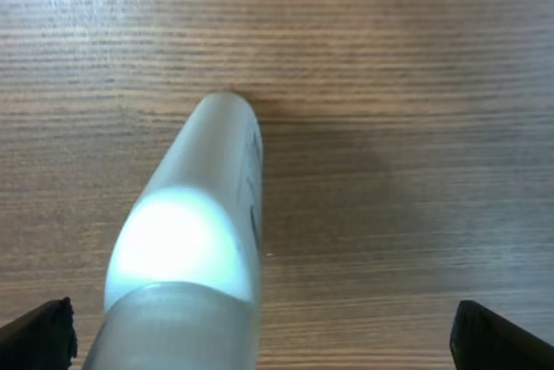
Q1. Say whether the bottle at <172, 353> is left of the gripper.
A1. yes

